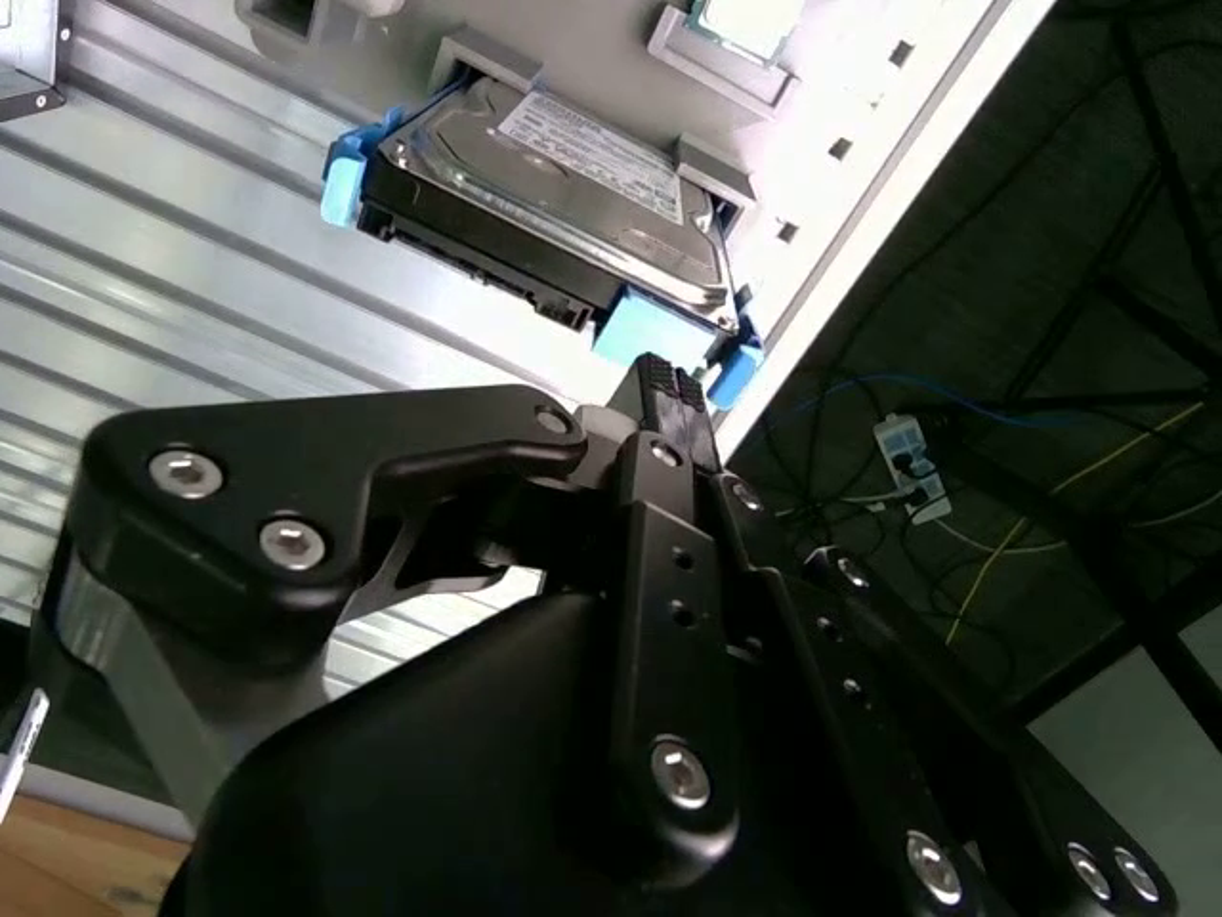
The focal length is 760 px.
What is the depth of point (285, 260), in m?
0.35
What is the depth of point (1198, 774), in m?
1.34
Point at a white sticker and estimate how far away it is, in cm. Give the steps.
Position in the image: (558, 132)
Edges: (515, 109), (678, 193)
Size in pixels = sqrt((678 - 515)**2 + (193 - 109)**2) = 183 px
True size ~ 6.0 cm
Depth = focal length * true size / size in pixels = 760 * 6.0 / 183 = 24.9 cm
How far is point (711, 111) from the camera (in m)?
0.30
